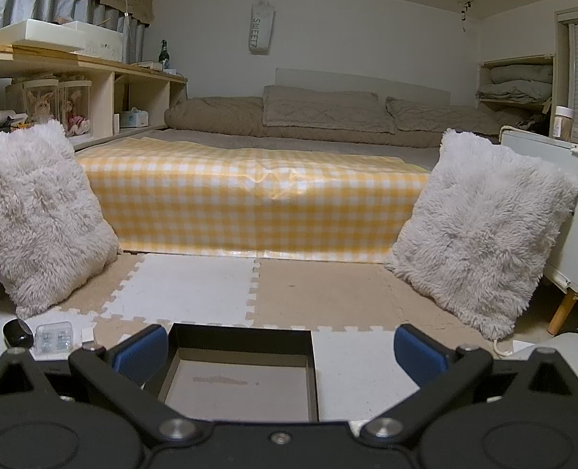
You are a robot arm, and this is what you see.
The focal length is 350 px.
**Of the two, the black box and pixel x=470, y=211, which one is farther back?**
pixel x=470, y=211

